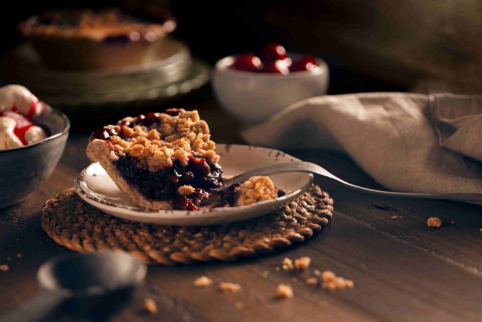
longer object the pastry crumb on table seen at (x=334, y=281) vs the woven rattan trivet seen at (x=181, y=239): woven rattan trivet
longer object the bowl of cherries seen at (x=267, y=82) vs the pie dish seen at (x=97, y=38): pie dish
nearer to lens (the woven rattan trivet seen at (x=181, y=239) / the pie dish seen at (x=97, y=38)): woven rattan trivet
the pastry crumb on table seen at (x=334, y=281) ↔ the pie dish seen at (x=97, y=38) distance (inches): 19.3
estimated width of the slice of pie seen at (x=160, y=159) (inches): 3.8
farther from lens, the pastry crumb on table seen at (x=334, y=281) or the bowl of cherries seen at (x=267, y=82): bowl of cherries
